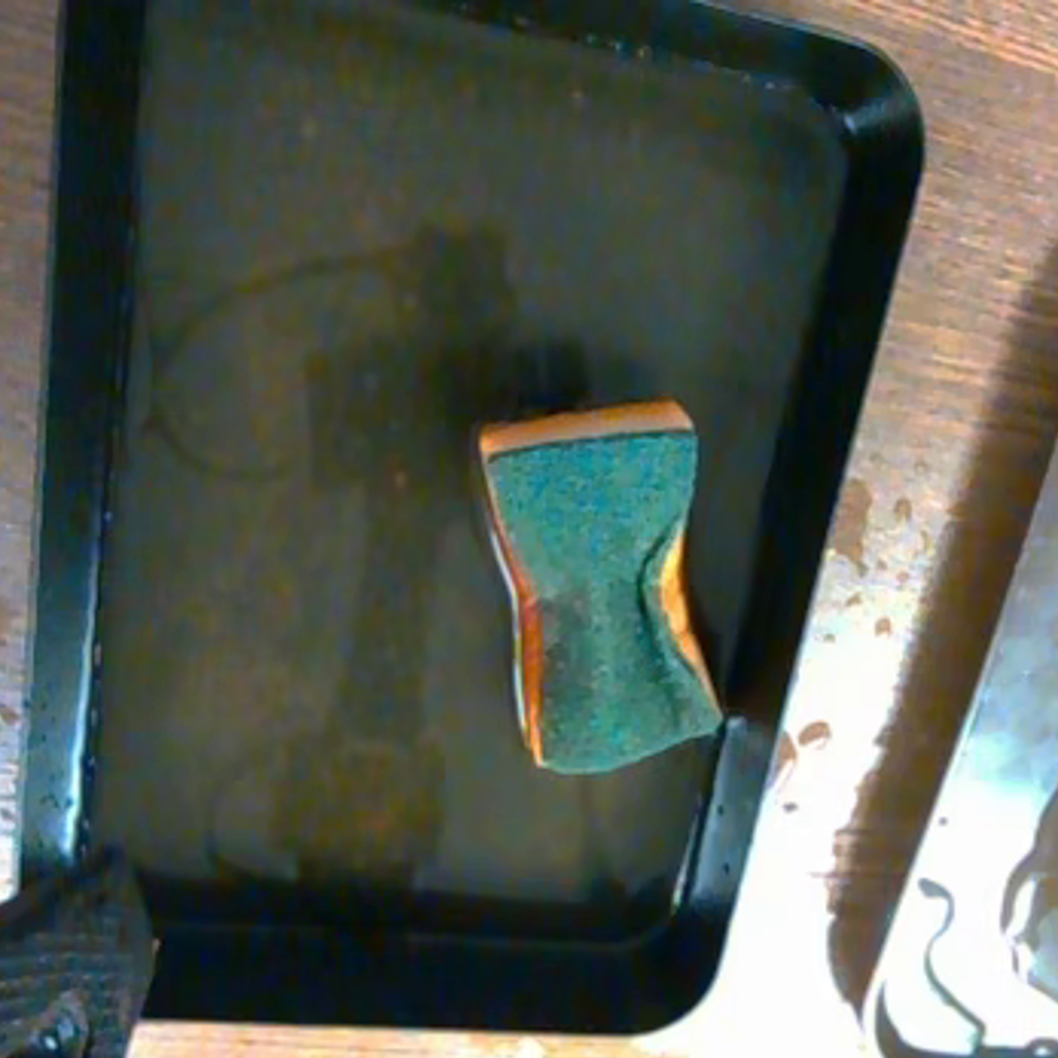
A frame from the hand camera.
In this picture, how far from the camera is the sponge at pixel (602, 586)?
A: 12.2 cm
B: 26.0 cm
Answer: B: 26.0 cm
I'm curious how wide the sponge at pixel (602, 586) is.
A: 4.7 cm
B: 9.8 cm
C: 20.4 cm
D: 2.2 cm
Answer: A: 4.7 cm
